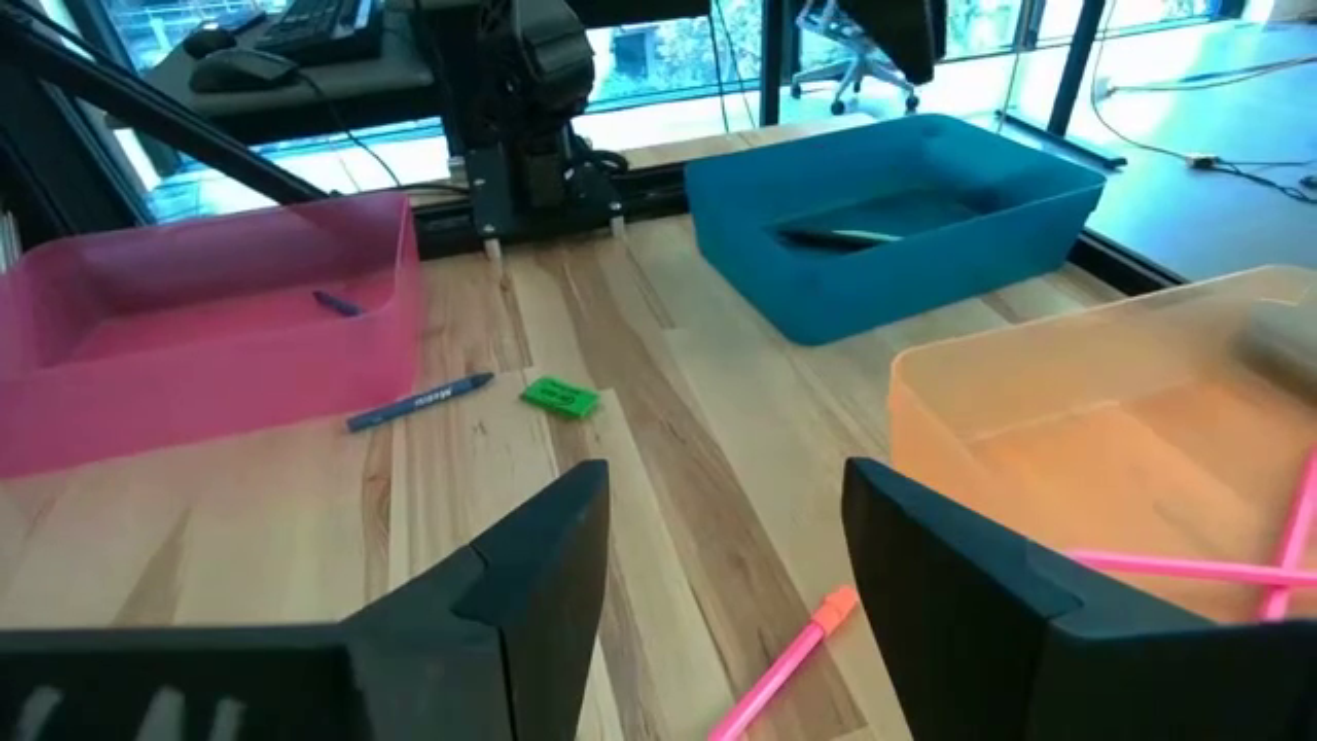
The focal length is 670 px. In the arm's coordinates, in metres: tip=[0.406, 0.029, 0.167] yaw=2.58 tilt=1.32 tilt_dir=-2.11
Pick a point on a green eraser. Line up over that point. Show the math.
Green eraser: at (568, 400)
Spot straight below the gripper: below the image
Gap right in the image ~ -0.084 m
Gap up in the image ~ 0.241 m
Image right, in the arm's axes = (cos(yaw), sin(yaw)) = (cos(2.58), sin(2.58)) = (-0.846, 0.533)
Image up, in the arm's axes = (-sin(yaw), cos(yaw)) = (-0.533, -0.846)
Move = gap right * image right + gap up * image up = -0.084 * (-0.846, 0.533) + 0.241 * (-0.533, -0.846) = (-0.057, -0.249) m
Target = tip + move = (0.406, 0.029) + (-0.057, -0.249) = (0.349, -0.220) m
Distance to move = sqrt((-0.057)**2 + (-0.249)**2) = 0.255 m
Lined up to begin with (within 0.02 m)? 0.255 >= 0.02, so no
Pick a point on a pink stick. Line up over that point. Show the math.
Pink stick: at (1200, 567)
Spot straight below the gripper: below the image
Gap right in the image ~ 0.206 m
Gap up in the image ~ 0.106 m
Image right, in the arm's axes = (cos(yaw), sin(yaw)) = (cos(2.58), sin(2.58)) = (-0.846, 0.533)
Image up, in the arm's axes = (-sin(yaw), cos(yaw)) = (-0.533, -0.846)
Move = gap right * image right + gap up * image up = 0.206 * (-0.846, 0.533) + 0.106 * (-0.533, -0.846) = (-0.231, 0.020) m
Target = tip + move = (0.406, 0.029) + (-0.231, 0.020) = (0.175, 0.049) m
Distance to move = sqrt((-0.231)**2 + 0.020**2) = 0.232 m
Lined up to begin with (within 0.02 m)? 0.232 >= 0.02, so no
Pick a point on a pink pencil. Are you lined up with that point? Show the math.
Pink pencil: at (834, 608)
Spot straight below the gripper: below the image
Gap right in the image ~ 0.048 m
Gap up in the image ~ 0.095 m
Image right, in the arm's axes = (cos(yaw), sin(yaw)) = (cos(2.58), sin(2.58)) = (-0.846, 0.533)
Image up, in the arm's axes = (-sin(yaw), cos(yaw)) = (-0.533, -0.846)
Move = gap right * image right + gap up * image up = 0.048 * (-0.846, 0.533) + 0.095 * (-0.533, -0.846) = (-0.091, -0.055) m
Target = tip + move = (0.406, 0.029) + (-0.091, -0.055) = (0.315, -0.026) m
Distance to move = sqrt((-0.091)**2 + (-0.055)**2) = 0.106 m
Lined up (within 0.02 m)? 0.106 >= 0.02, so no
